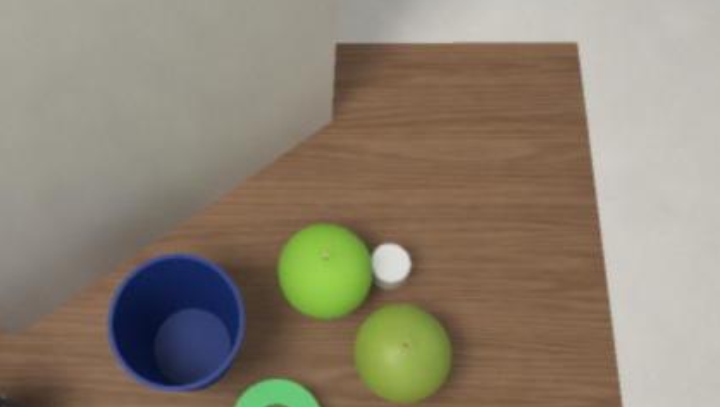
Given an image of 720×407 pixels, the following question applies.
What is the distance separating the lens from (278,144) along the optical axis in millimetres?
743

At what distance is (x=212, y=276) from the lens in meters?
0.650

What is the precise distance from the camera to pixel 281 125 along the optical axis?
0.714 m

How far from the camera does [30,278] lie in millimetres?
637

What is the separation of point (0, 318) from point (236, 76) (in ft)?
0.824

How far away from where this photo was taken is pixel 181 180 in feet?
2.207

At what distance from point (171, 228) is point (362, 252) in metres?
0.157

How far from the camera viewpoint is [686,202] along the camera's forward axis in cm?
77.5

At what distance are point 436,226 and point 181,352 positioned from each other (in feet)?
0.719

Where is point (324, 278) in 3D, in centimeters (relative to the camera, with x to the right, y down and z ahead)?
(-2.5, 5.3, 67.6)

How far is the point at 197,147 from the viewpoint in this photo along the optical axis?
643 millimetres

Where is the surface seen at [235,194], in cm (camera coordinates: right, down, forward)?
(-10.0, -0.7, 75.8)

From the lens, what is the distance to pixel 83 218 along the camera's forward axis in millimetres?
614

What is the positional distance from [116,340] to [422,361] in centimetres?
20.7
